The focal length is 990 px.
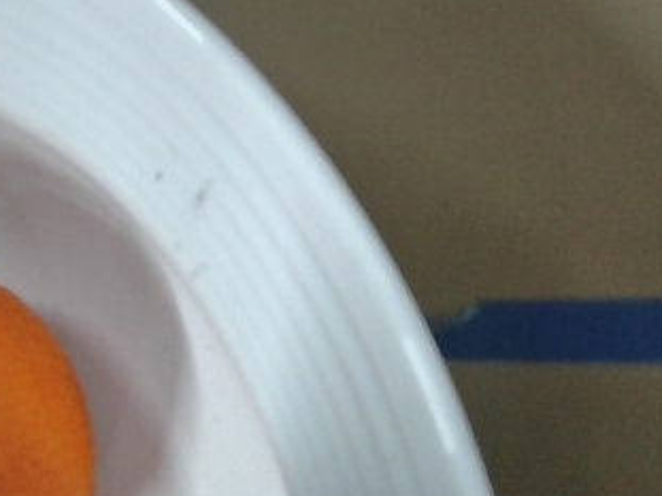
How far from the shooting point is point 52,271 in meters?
0.160

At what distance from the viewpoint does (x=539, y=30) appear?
14.5 centimetres

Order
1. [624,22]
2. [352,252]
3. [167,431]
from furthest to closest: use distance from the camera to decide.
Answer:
[167,431] → [624,22] → [352,252]

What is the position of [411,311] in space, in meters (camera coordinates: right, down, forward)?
(0.009, 0.007, 0.107)

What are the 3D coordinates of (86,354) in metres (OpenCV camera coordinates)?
(-0.041, 0.018, 0.164)

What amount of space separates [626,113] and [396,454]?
2.48 inches

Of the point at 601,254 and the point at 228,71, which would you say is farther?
the point at 601,254

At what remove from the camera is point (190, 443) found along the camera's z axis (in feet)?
0.517

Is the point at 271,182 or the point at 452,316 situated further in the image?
the point at 452,316

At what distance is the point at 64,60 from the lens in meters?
0.121

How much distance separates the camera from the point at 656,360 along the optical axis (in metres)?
0.148

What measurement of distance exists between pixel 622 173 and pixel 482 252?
2.4 centimetres

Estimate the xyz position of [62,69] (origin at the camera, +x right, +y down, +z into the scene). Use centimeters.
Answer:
(-3.3, -2.2, 12.1)

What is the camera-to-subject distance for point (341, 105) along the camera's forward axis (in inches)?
6.28

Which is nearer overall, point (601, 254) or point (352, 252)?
point (352, 252)

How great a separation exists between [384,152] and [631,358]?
4.8 centimetres

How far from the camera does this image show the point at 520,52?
0.146 metres

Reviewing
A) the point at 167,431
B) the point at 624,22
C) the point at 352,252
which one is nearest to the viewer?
the point at 352,252

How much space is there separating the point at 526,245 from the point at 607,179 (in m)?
0.015

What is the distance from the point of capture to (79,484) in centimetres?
15.2

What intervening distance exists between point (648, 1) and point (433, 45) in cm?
3.1

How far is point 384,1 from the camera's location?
153mm
